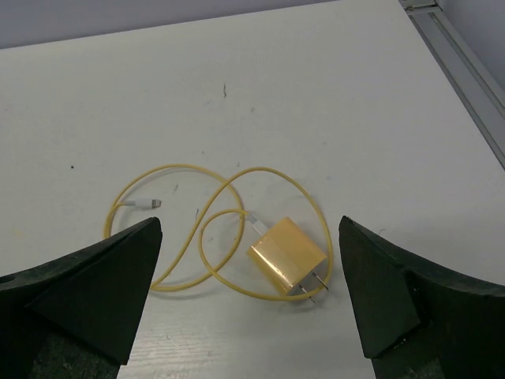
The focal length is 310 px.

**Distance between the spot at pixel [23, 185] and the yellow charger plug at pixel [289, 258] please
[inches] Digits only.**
11.1

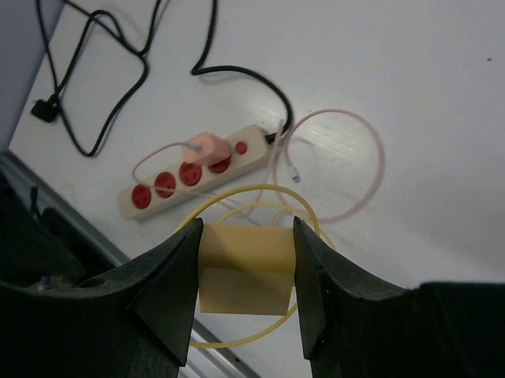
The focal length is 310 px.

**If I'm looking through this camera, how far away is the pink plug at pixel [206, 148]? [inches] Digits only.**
13.9

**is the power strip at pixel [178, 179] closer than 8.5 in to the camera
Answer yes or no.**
no

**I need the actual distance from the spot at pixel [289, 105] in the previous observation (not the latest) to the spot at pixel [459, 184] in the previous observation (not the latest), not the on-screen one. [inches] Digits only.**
7.1

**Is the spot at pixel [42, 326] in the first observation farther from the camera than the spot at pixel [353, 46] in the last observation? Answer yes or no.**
no

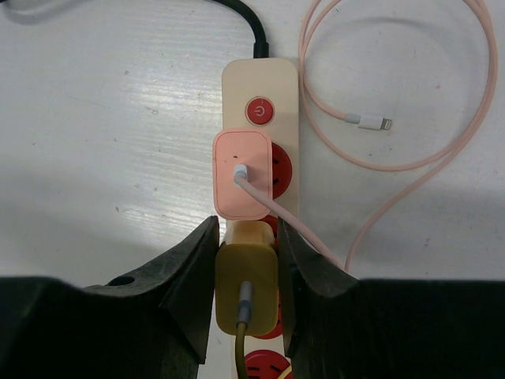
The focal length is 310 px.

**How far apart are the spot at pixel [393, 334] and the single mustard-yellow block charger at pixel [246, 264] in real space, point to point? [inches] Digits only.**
2.4

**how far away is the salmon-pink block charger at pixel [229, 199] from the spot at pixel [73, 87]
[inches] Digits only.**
6.4

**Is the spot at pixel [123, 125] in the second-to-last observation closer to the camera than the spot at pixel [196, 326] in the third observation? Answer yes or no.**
no

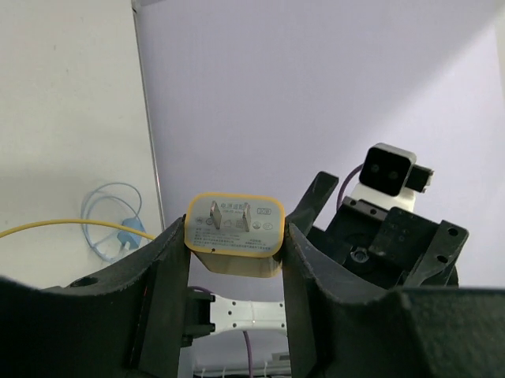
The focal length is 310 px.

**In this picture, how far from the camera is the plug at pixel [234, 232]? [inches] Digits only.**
4.9

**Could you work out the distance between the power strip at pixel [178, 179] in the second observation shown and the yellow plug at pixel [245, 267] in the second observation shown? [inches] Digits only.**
12.4

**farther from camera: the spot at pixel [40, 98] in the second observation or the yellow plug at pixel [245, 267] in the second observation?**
spot at pixel [40, 98] in the second observation

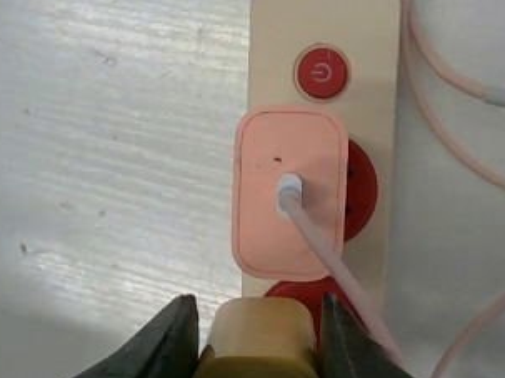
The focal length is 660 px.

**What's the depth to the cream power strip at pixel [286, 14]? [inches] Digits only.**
7.9

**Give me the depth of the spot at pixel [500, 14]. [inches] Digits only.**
8.6

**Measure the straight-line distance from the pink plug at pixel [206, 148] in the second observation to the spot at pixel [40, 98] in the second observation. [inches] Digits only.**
18.2

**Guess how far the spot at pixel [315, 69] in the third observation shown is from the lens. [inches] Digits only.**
8.0

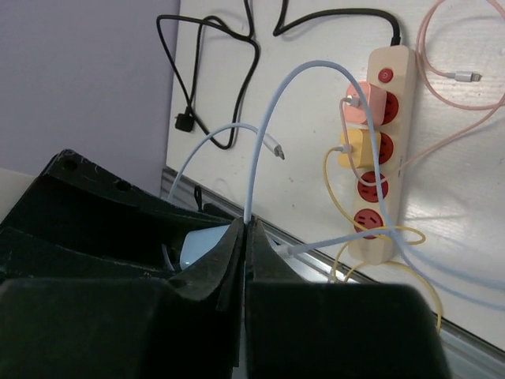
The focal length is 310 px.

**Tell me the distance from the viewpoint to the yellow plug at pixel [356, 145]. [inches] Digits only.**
12.7

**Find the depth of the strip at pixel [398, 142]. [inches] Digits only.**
13.5

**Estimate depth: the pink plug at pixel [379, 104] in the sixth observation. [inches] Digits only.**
13.0

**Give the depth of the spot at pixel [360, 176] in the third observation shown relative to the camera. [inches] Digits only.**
8.3

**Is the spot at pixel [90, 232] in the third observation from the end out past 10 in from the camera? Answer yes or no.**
yes

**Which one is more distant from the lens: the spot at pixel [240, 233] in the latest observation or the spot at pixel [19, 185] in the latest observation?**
spot at pixel [19, 185] in the latest observation

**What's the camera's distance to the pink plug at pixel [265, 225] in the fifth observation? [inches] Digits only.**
6.3

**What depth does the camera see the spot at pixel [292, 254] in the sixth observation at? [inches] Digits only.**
19.1

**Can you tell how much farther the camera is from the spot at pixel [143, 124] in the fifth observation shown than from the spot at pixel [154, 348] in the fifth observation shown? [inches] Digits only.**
5.1

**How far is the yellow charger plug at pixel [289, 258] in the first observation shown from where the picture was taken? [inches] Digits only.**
8.5

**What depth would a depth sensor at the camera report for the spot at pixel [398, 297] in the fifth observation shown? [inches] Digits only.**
9.0

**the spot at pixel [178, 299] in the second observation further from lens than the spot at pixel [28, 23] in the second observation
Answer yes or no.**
no

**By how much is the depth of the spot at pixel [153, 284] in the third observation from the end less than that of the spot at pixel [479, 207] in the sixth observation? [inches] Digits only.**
9.1

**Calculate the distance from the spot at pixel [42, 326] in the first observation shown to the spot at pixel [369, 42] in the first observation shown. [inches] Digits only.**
16.7

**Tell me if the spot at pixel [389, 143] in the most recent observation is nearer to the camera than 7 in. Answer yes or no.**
no

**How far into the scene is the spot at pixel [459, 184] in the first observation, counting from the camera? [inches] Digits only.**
10.3

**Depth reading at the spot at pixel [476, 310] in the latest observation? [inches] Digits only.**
12.7

